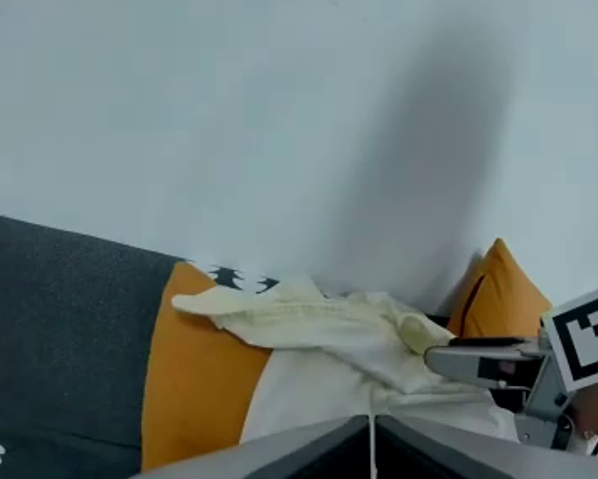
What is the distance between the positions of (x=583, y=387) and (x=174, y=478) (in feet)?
0.790

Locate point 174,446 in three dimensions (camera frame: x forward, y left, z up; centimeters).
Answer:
(19.7, 13.5, -18.9)

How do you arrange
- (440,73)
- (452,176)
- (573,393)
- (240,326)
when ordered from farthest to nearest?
(452,176) → (440,73) → (240,326) → (573,393)

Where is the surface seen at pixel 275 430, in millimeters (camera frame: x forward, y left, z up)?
(184, 29, -160)

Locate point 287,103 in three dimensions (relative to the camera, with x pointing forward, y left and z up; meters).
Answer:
(0.305, 0.019, 0.163)

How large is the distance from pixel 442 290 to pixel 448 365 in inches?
10.85

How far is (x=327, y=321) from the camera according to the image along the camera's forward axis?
248 mm

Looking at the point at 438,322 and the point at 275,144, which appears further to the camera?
the point at 438,322

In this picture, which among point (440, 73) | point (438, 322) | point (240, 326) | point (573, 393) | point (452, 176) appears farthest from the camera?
point (438, 322)

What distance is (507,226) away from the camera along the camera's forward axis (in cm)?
40.0

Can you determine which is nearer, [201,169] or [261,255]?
[201,169]

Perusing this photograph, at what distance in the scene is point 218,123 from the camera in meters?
0.303

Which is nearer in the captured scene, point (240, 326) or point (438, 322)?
point (240, 326)

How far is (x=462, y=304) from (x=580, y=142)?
0.474 meters

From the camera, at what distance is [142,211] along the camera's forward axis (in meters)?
0.319

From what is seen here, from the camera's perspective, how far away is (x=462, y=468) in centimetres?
4.2

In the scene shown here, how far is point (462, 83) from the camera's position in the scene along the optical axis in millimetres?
308

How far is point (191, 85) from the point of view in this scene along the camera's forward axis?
0.283 m

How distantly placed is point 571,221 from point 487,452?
2.398 ft

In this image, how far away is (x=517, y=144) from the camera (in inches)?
13.51

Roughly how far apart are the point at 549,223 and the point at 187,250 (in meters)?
0.714

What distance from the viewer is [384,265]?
397mm

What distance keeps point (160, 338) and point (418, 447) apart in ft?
0.854
